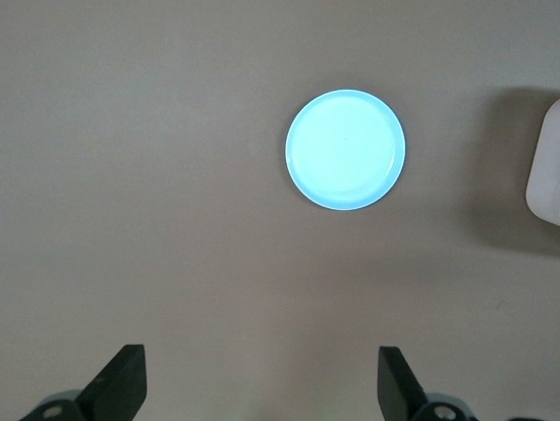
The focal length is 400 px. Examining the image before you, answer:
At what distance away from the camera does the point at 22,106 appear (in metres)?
0.650

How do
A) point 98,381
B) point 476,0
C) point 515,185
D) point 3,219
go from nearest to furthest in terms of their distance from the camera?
point 98,381 < point 476,0 < point 515,185 < point 3,219

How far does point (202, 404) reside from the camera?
71.7 cm

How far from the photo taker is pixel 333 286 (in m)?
0.669

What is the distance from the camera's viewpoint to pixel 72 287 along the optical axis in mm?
695

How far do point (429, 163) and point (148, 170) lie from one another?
0.457 metres

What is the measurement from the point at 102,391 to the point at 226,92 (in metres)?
0.568

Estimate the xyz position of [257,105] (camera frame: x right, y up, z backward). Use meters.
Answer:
(-0.036, 0.166, -0.629)

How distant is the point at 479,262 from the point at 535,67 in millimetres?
315

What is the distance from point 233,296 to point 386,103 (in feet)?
1.330

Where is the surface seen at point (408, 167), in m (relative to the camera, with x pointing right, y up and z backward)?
(0.207, 0.069, -0.632)

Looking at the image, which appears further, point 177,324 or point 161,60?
point 177,324

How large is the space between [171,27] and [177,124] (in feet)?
0.488

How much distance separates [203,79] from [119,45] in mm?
141

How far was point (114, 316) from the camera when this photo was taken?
699 mm

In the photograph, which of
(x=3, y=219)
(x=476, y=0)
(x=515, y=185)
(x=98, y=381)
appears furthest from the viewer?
(x=3, y=219)

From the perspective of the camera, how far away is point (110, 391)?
0.120m

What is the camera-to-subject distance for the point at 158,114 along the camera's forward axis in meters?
0.640

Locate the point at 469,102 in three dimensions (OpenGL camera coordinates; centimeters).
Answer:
(29.6, 16.8, -61.1)

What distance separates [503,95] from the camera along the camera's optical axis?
0.607 metres

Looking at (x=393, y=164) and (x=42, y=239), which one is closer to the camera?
(x=393, y=164)

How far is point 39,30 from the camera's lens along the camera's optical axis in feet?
2.067
